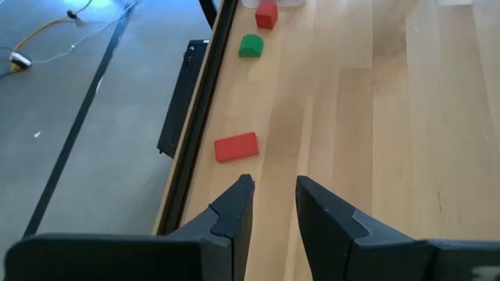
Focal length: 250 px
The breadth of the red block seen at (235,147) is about 0.03m.
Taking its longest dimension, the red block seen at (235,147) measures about 0.06m.
